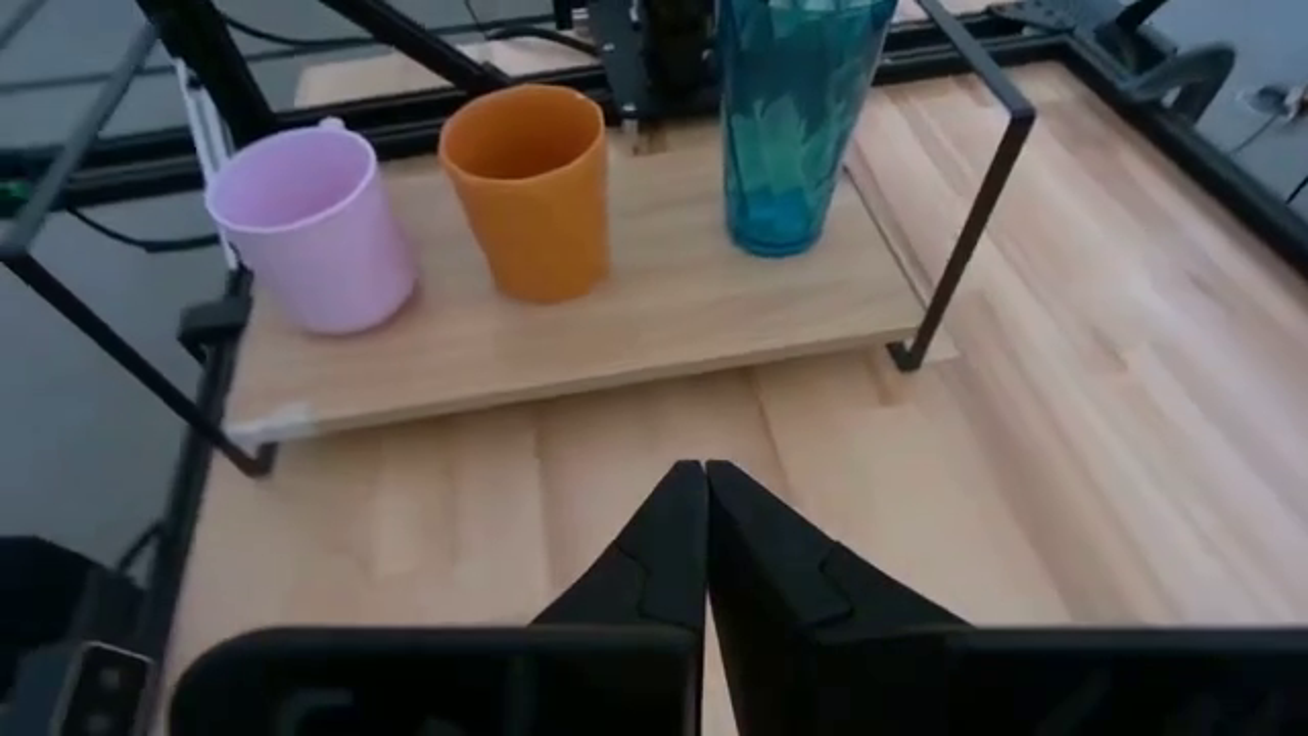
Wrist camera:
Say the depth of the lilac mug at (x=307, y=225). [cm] 32.6 cm
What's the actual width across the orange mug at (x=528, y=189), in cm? 7.8 cm
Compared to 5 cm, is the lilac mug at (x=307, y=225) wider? Yes
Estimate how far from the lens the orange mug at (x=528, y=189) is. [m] 0.328 m
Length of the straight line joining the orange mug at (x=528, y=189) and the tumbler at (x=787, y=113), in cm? 13.6 cm
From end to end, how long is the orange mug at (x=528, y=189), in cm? 12.0 cm
